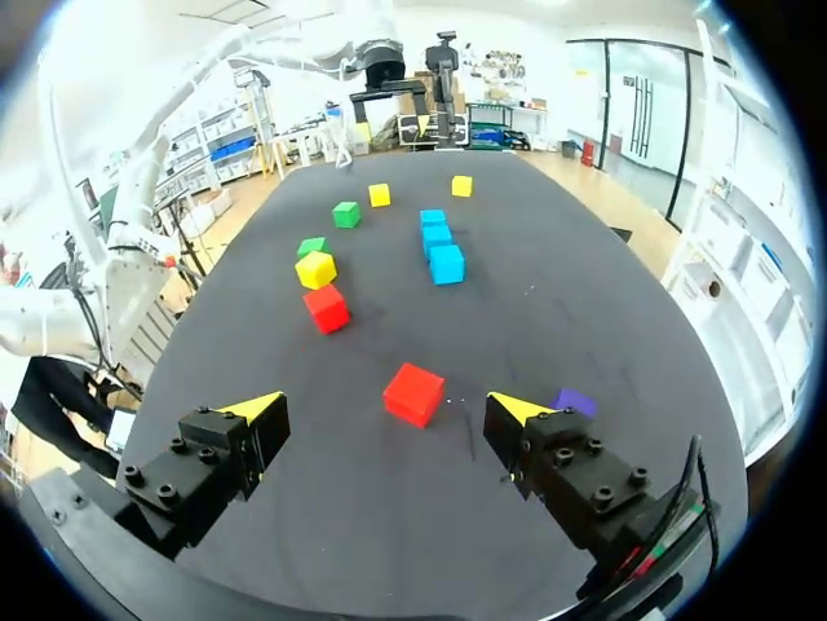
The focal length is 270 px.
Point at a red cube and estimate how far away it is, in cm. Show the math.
Position in the image: (326, 304)
Opposite edges: (319, 290), (338, 328)
Apparent span = sqrt((338 - 319)^2 + (328 - 290)^2) = 42 px
Real span: about 4.0 cm
Depth = focal length * real span / apparent span = 270 * 4.0 / 42 = 25.7 cm
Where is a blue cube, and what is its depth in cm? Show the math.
Position in the image: (446, 259)
Opposite edges: (447, 246), (447, 283)
Apparent span = 283 - 246 = 37 px
Real span: about 3.9 cm
Depth = focal length * real span / apparent span = 270 * 3.9 / 37 = 28.5 cm
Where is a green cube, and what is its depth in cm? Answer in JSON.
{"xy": [345, 212], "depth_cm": 38.3}
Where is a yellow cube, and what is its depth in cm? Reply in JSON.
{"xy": [317, 268], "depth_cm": 28.1}
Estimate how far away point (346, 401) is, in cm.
20.0
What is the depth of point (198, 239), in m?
2.31
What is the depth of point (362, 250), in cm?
35.0
